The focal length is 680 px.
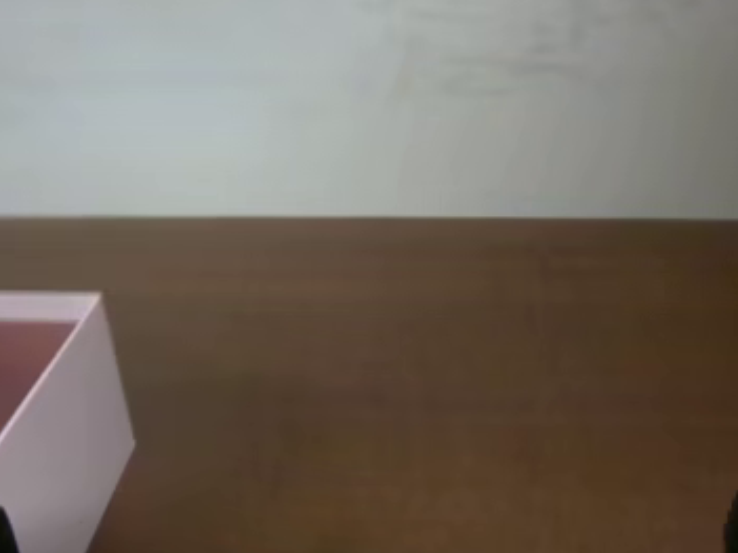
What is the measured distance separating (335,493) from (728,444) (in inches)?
8.16

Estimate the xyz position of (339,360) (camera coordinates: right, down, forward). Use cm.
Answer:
(-1.9, 5.3, 42.6)

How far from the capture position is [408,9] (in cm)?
54.8

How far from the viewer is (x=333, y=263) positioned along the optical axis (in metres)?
0.547

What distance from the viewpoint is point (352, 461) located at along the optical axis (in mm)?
347

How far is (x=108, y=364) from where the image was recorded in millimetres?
322

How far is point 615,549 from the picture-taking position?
0.299 meters

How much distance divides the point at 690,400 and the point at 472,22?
33.1cm

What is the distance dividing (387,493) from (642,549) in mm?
115

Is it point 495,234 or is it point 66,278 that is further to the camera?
point 495,234

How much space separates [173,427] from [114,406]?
0.156 ft

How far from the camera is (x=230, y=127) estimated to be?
1.964 feet

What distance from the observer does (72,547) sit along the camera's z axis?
282 mm

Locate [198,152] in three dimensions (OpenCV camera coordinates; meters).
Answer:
(-0.153, -0.111, 0.610)

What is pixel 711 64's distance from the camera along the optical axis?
1.818 ft

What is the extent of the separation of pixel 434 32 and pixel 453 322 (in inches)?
9.61

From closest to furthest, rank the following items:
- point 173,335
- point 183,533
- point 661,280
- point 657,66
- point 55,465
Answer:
1. point 55,465
2. point 183,533
3. point 173,335
4. point 661,280
5. point 657,66

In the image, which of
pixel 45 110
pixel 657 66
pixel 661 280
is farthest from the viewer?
pixel 45 110

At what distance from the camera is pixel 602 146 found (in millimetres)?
591

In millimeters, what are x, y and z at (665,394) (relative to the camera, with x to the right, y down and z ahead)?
(171, 68, 397)

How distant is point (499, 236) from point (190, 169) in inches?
11.12

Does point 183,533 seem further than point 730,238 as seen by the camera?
No

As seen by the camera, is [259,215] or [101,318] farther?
[259,215]
